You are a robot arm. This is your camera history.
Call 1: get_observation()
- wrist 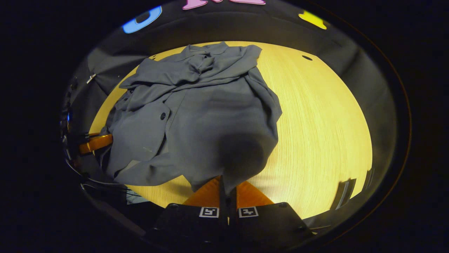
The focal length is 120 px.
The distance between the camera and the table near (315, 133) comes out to 15.5 centimetres.
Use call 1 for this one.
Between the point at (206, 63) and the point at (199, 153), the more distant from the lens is the point at (206, 63).
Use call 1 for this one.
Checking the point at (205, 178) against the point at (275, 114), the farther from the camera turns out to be the point at (275, 114).
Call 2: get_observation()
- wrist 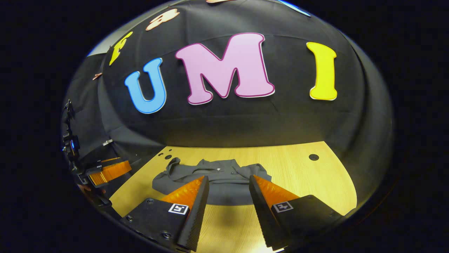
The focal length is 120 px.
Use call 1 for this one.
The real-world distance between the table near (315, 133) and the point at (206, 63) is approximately 27.5 centimetres.
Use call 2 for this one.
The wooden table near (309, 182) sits 28.6 centimetres from the camera.
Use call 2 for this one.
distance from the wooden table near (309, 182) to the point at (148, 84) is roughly 86.0 centimetres
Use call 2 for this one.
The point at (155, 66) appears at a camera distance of 37.5 centimetres.
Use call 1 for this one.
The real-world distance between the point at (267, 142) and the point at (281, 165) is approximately 4.5 centimetres.
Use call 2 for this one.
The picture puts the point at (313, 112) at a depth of 39.0 centimetres.
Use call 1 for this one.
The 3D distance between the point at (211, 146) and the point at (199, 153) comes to 2.0 centimetres.
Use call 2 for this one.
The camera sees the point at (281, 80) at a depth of 34.3 centimetres.
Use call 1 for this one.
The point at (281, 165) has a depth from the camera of 14.0 centimetres.
